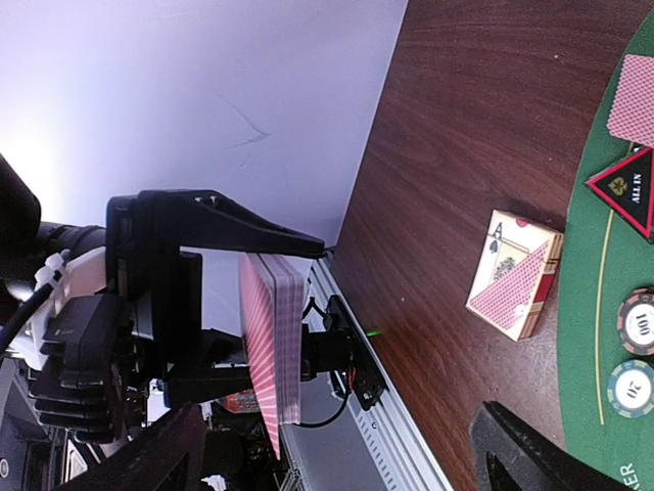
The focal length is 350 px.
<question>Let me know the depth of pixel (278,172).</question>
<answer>It's roughly 0.558 m from the lens.</answer>
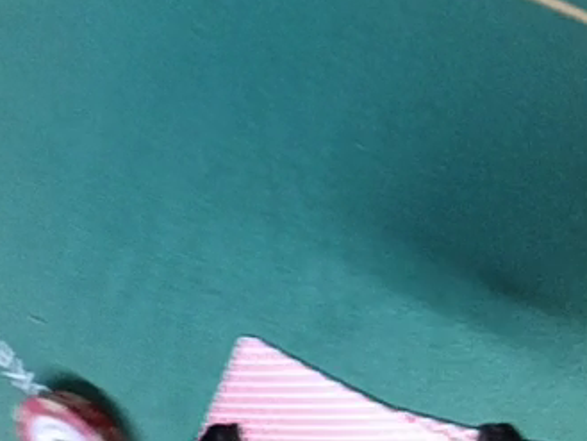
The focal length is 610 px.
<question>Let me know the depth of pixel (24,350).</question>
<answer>It's roughly 0.180 m from the lens.</answer>
